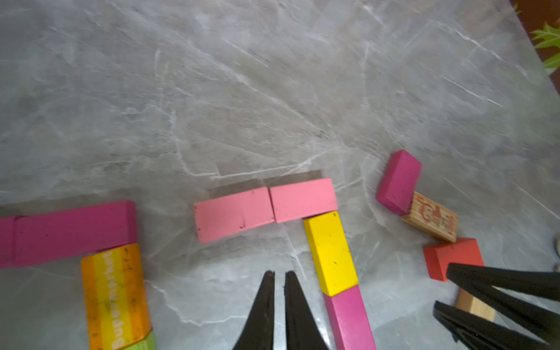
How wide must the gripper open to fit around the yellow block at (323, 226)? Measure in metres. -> 0.033 metres
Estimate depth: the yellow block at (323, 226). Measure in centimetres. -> 17.3 centimetres
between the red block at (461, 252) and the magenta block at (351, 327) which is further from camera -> the red block
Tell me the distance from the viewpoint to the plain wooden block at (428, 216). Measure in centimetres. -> 20.5 centimetres
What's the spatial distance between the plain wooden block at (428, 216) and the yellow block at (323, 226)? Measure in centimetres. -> 12.2 centimetres
